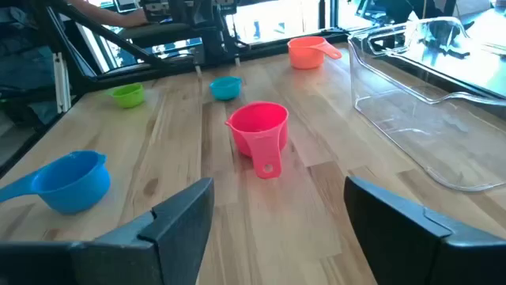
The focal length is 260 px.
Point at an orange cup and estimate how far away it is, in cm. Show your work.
Pixel: (308, 47)
Opposite edges: (289, 55), (336, 48)
Size in pixels = sqrt((336 - 289)**2 + (55 - 48)**2) = 48 px
True size ~ 10.5 cm
Depth = focal length * true size / size in pixels = 260 * 10.5 / 48 = 56.9 cm
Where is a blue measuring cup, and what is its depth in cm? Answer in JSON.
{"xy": [71, 187], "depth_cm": 28.2}
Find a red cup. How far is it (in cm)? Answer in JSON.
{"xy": [257, 123], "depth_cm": 37.8}
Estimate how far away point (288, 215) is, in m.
0.264
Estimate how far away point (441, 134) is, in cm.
33.3
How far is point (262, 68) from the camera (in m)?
0.639
